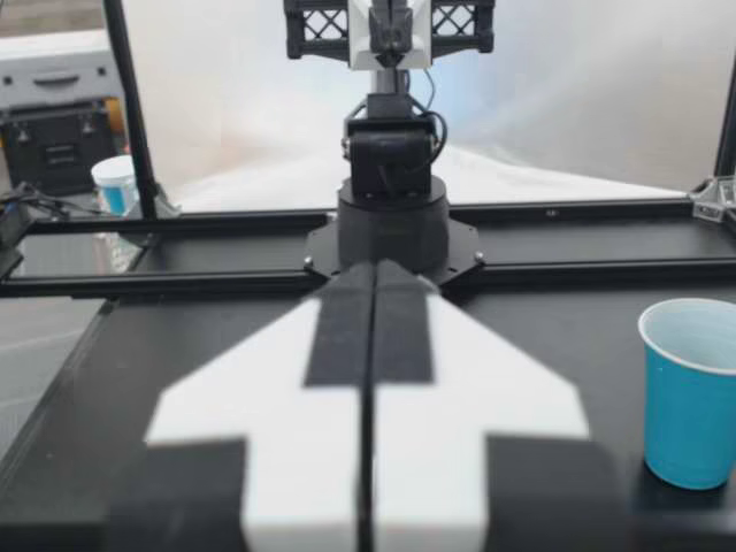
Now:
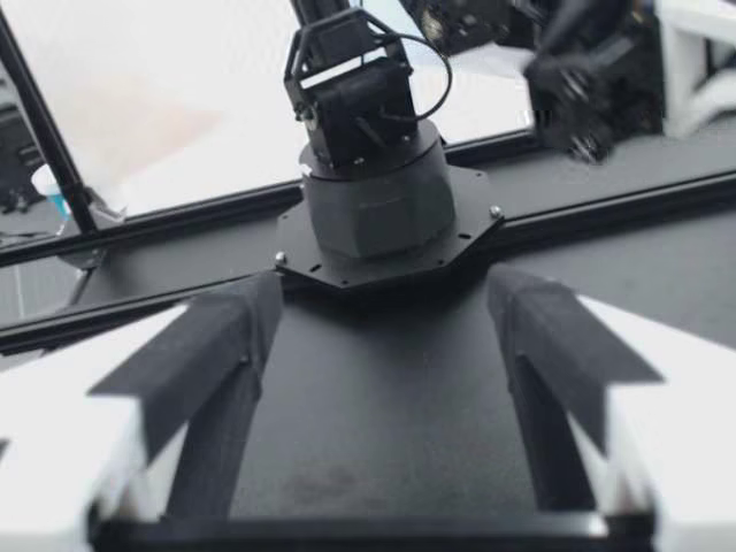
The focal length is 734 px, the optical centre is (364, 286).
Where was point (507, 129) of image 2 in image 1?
[499, 201]
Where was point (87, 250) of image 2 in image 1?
[144, 232]
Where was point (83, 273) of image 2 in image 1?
[139, 249]
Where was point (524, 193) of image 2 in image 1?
[503, 250]
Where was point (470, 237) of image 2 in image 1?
[457, 271]
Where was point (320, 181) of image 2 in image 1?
[351, 207]
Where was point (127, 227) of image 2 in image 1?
[181, 220]
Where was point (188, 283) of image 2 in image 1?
[224, 269]
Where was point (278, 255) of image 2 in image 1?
[307, 259]
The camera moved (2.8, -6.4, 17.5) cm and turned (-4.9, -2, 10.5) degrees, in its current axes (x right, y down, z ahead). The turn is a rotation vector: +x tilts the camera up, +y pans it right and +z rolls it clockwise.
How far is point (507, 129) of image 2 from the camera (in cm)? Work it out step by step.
Match in image 1: (499, 201)
Lens distortion: small
Corrected for the turn = (499, 201) rotated by (4.9, 2, -10.5) degrees = (504, 110)
Disparity in y = 110 − 129 = -19 px
Pixels from centre = 110 − 286 = -176 px
Depth = (focal length × move down − pixels from centre × move ahead) ÷ disparity = (734 × (-6.4) − (-176) × 17.5) ÷ (-19) = (-4697.6 − (-3080)) ÷ (-19) = -1617.6 ÷ (-19) = 85.1 cm
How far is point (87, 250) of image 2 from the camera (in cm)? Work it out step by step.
Match in image 1: (144, 232)
Lens distortion: small
Corrected for the turn = (144, 232) rotated by (4.9, 2, -10.5) degrees = (158, 208)
Disparity in x = 158 − 87 = 71 px
Pixels from centre = 158 − 364 = -206 px
Depth = (focal length × move right − pixels from centre × move ahead) ÷ disparity = (734 × 2.8 − (-206) × 17.5) ÷ 71 = (2055.2 − (-3605)) ÷ 71 = 5660.2 ÷ 71 = 79.7 cm
